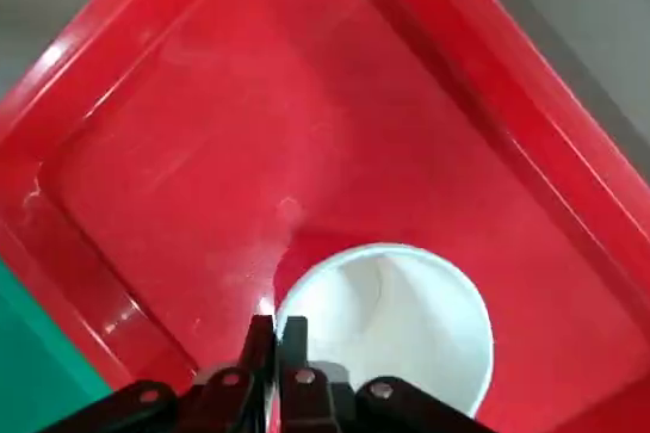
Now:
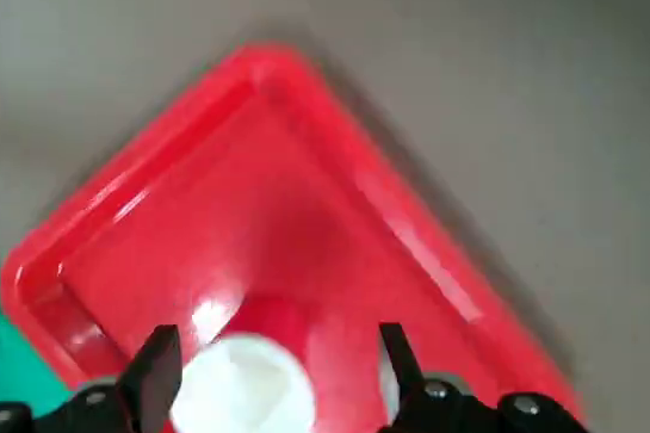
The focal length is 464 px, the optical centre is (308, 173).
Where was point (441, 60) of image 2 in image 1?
out of view
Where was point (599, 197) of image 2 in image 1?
out of view
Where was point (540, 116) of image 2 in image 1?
out of view
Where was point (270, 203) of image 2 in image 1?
[313, 66]
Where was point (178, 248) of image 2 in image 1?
[191, 139]
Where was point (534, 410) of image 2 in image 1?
on the gripper
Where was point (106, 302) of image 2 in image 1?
[104, 217]
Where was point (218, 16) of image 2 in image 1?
out of view
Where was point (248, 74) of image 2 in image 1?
out of view
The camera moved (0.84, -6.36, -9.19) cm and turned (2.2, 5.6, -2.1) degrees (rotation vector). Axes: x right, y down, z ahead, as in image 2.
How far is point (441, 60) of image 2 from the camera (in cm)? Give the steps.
Same point in image 1: out of view, so can't triangulate
Estimated depth ≈ 30.0 cm
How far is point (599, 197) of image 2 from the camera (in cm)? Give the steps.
Same point in image 1: out of view, so can't triangulate
Estimated depth ≈ 30.2 cm
